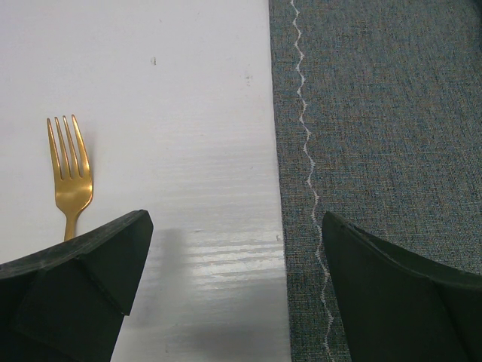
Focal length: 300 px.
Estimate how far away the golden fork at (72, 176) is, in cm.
20.3
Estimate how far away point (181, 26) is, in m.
0.245
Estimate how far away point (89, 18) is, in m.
0.253
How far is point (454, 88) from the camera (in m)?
0.212
